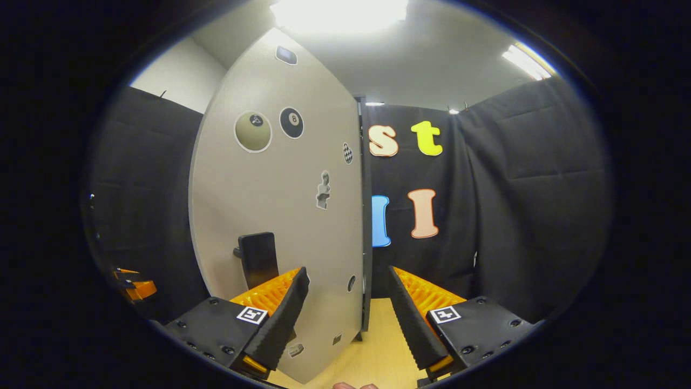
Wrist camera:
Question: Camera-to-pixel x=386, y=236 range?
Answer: 0.853m

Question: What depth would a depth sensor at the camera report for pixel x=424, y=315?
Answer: 0.068m

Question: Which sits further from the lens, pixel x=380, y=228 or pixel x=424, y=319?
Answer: pixel x=380, y=228

